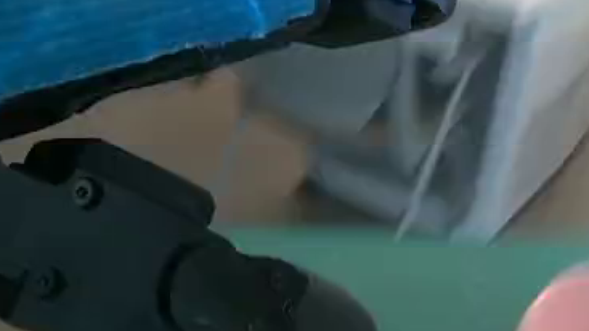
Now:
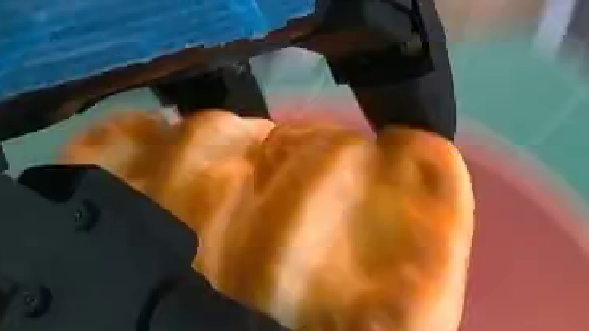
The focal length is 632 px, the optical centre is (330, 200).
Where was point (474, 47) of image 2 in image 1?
out of view
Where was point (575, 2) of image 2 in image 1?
out of view
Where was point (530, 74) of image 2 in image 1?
out of view
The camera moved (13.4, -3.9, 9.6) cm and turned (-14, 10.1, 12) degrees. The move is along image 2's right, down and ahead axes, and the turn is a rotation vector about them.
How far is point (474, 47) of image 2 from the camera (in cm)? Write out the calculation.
Match in image 1: out of view, so can't triangulate
Estimated depth: about 46.4 cm
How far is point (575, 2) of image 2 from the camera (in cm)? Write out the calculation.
Match in image 1: out of view, so can't triangulate
Estimated depth: about 102.2 cm
